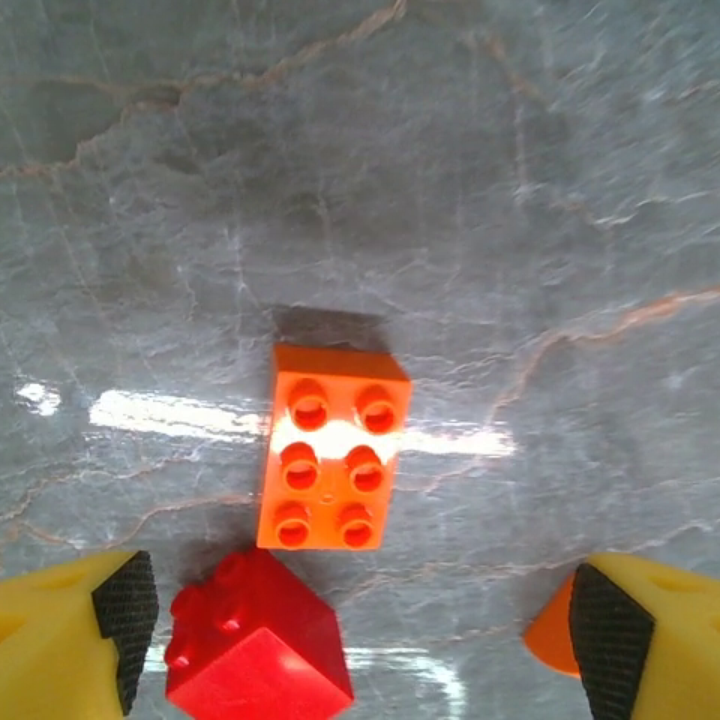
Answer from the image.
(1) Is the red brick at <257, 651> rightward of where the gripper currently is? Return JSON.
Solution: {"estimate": false}
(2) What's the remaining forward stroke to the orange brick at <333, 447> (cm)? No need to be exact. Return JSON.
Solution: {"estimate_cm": 5}
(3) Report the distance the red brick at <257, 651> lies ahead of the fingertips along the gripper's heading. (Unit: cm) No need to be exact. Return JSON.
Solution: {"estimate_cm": 3}
